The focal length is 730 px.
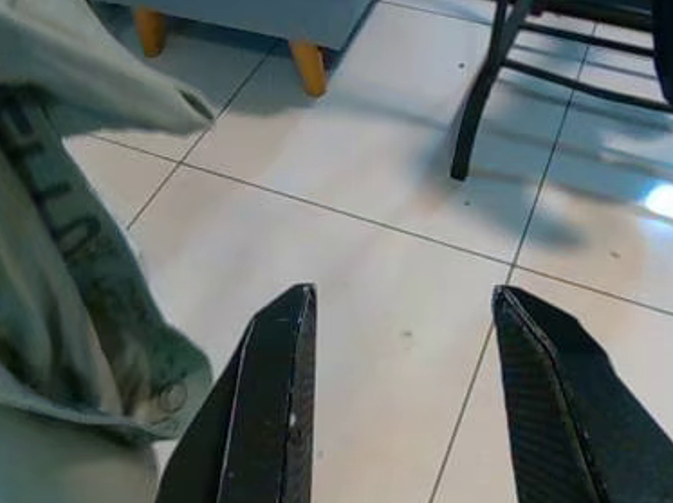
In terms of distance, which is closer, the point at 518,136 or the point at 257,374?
the point at 257,374

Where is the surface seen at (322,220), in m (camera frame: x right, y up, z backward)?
(-0.021, 0.045, -1.046)

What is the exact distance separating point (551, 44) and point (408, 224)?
483 millimetres

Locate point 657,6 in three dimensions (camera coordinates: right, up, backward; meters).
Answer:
(0.373, 0.286, -0.833)

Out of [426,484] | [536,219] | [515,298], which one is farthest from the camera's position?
[536,219]

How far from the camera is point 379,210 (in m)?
1.054

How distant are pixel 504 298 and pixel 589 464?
0.125ft

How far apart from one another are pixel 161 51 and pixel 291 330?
1.293 metres

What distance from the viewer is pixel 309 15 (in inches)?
40.76

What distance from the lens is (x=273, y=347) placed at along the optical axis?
0.296 feet

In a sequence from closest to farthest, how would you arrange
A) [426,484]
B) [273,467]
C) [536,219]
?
[273,467] < [426,484] < [536,219]

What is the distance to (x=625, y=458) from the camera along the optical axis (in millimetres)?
75

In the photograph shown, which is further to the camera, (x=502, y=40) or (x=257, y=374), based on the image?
(x=502, y=40)

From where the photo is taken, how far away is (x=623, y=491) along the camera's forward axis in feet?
0.233

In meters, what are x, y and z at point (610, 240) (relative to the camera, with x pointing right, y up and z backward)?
(0.376, 0.016, -1.004)

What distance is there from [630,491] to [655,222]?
103.9 centimetres

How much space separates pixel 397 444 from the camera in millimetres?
849

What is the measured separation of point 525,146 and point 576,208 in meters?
0.135

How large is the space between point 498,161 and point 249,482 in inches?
42.18

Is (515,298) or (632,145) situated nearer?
(515,298)

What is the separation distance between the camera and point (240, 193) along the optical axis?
1.083 metres

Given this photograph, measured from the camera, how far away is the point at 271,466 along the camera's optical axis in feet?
0.247

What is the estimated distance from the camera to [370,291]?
38.21 inches
